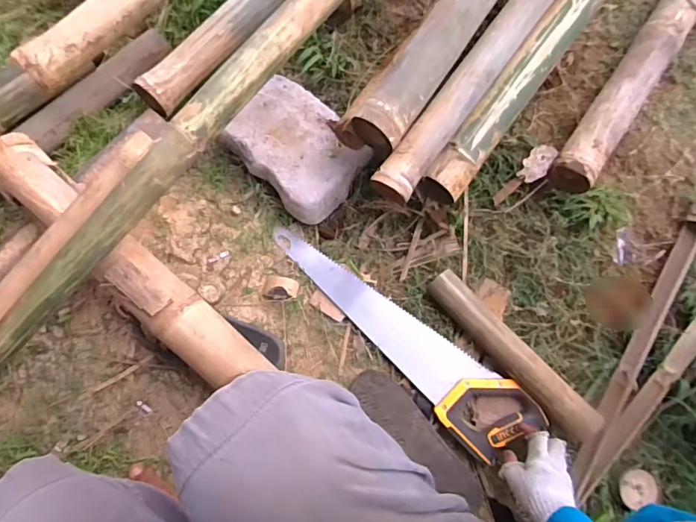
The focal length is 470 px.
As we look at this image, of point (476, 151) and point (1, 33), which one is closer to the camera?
point (476, 151)

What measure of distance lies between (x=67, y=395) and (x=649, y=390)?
38.88 inches

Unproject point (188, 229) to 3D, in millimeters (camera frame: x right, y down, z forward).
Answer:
(-303, -60, 889)

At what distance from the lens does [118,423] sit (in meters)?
0.81

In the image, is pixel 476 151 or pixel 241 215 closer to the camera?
pixel 476 151

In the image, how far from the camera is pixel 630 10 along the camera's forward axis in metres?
0.96

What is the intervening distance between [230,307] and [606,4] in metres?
0.97

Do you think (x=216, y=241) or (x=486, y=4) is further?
(x=216, y=241)

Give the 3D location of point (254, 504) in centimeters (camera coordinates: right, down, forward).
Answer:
(-5.4, 14.1, 27.1)

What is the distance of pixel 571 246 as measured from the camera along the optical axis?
85.1cm

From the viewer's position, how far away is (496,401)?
823 mm

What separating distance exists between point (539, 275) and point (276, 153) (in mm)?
528

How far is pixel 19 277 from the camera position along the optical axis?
1.928 ft

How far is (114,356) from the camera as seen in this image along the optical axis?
0.84 metres

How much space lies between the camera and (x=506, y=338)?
794 millimetres

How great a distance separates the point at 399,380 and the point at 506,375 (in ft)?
0.61

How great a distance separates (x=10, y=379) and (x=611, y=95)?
1148 mm

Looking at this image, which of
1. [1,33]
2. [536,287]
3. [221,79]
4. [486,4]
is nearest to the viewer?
[221,79]

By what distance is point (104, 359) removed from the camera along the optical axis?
0.83 meters

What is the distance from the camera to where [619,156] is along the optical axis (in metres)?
0.86

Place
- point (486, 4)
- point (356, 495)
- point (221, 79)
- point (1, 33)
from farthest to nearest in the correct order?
1. point (1, 33)
2. point (486, 4)
3. point (221, 79)
4. point (356, 495)

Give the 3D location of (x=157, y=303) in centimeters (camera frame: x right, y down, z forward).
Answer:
(-28.5, 6.4, 70.2)

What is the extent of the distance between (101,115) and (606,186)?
954mm
